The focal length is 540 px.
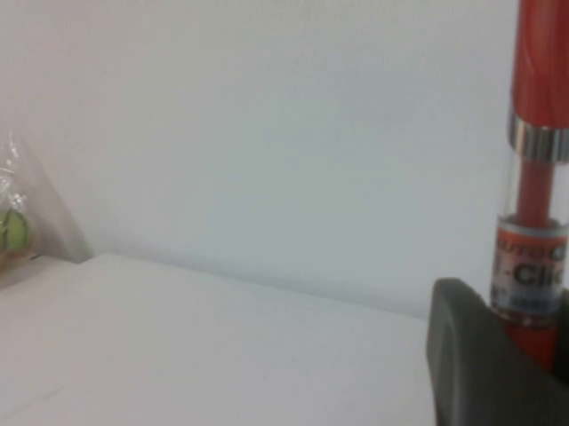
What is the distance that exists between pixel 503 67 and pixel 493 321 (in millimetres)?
384

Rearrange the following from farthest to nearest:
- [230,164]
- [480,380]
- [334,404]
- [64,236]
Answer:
[64,236], [230,164], [334,404], [480,380]

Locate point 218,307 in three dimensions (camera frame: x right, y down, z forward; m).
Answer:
(-0.075, 0.112, 0.679)

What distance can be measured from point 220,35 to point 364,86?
17.7 centimetres

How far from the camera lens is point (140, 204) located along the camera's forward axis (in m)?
0.768

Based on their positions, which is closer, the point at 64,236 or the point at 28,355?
the point at 28,355

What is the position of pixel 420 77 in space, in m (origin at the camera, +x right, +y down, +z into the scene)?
(0.122, -0.122, 0.463)

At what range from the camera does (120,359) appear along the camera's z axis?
595 mm

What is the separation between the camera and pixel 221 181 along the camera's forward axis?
25.95 inches

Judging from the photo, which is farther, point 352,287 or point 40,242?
point 40,242

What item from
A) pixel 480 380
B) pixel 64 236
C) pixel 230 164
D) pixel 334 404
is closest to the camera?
pixel 480 380

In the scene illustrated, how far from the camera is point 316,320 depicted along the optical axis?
1.987 feet

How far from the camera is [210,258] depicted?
0.733 metres

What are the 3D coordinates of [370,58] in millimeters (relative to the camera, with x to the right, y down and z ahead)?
(83, -145, 484)

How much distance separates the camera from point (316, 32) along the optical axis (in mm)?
506

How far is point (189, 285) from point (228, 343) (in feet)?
0.616

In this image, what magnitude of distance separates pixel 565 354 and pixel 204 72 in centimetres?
56.2

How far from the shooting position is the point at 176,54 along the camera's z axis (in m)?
0.622

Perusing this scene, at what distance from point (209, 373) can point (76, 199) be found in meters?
0.435

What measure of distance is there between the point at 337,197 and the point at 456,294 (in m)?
0.463

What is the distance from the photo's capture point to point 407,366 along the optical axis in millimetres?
495

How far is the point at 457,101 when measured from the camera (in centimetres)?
45.3

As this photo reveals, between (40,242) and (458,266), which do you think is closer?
(458,266)
